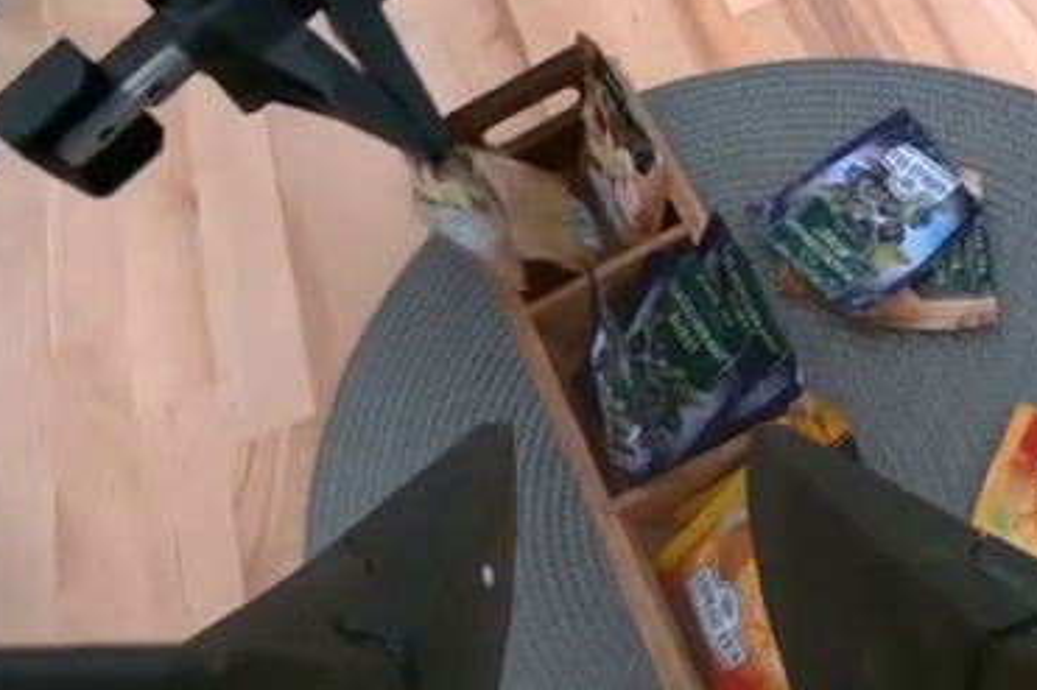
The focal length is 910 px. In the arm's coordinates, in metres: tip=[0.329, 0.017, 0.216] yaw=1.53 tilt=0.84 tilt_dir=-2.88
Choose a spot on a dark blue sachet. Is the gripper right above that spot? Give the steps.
Dark blue sachet: at (870, 208)
Going straight down, the gripper lands at: (798, 627)
Error right in the image: about 0.042 m
Error up in the image: about 0.145 m
Image right, in the arm's axes = (cos(yaw), sin(yaw)) = (cos(1.53), sin(1.53)) = (0.041, 0.999)
Image up, in the arm's axes = (-sin(yaw), cos(yaw)) = (-0.999, 0.041)
Move = error right * image right + error up * image up = 0.042 * (0.041, 0.999) + 0.145 * (-0.999, 0.041) = (-0.143, 0.048) m
Goal = tip + move = (0.329, 0.017) + (-0.143, 0.048) = (0.186, 0.065) m
Length of the move = sqrt((-0.143)^2 + 0.048^2) = 0.151 m
Lined up (within 0.02 m)? 0.151 >= 0.02, so no
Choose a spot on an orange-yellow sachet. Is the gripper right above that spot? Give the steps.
Orange-yellow sachet: at (730, 596)
Going straight down, the gripper lands at: (798, 627)
Error right in the image: about -0.016 m
Error up in the image: about 0.006 m
Image right, in the arm's axes = (cos(yaw), sin(yaw)) = (cos(1.53), sin(1.53)) = (0.041, 0.999)
Image up, in the arm's axes = (-sin(yaw), cos(yaw)) = (-0.999, 0.041)
Move = error right * image right + error up * image up = -0.016 * (0.041, 0.999) + 0.006 * (-0.999, 0.041) = (-0.007, -0.016) m
Goal = tip + move = (0.329, 0.017) + (-0.007, -0.016) = (0.322, 0.001) m
Length of the move = sqrt((-0.007)^2 + (-0.016)^2) = 0.017 m
Lined up (within 0.02 m)? 0.017 < 0.02, so yes
